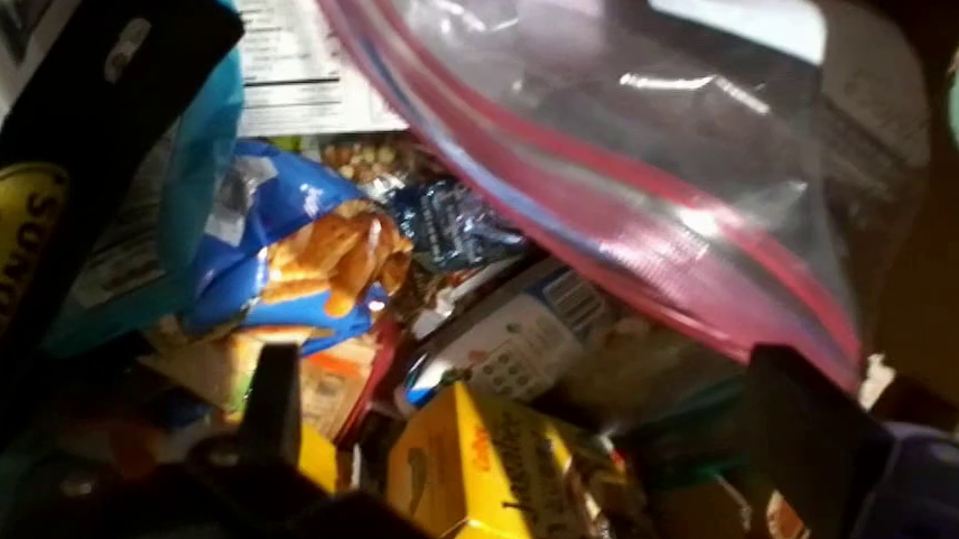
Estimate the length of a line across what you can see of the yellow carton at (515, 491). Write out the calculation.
Real size ≈ 11.6 cm
Edges: (398, 441), (592, 524)
Size in the image = √((592 − 398)² + (524 − 441)²) = 211 px
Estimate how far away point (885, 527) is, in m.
0.09
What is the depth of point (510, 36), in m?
0.25
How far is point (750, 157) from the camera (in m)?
0.25
